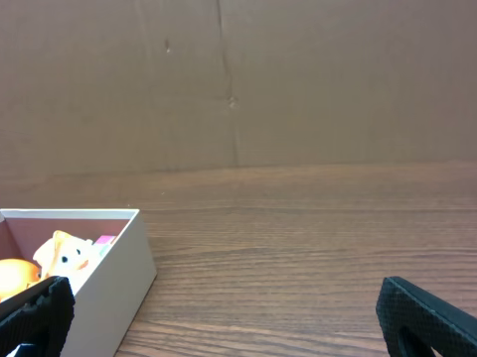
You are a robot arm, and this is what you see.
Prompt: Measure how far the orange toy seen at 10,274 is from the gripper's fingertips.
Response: Roughly 32.5 cm.

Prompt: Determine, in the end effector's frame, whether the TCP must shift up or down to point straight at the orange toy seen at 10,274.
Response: Down.

